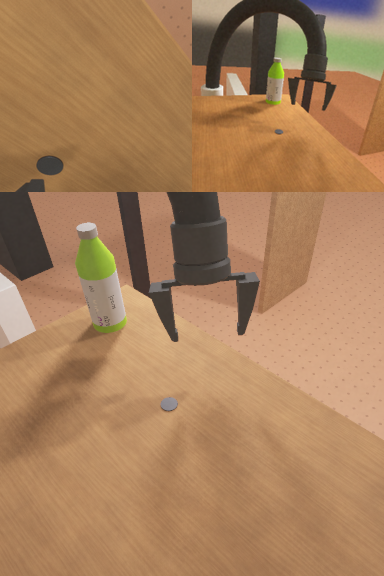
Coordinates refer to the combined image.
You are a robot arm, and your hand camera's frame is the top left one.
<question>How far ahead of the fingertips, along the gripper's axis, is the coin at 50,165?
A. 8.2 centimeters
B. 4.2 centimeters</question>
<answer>A.</answer>
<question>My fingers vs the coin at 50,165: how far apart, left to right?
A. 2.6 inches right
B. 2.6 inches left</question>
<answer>B.</answer>
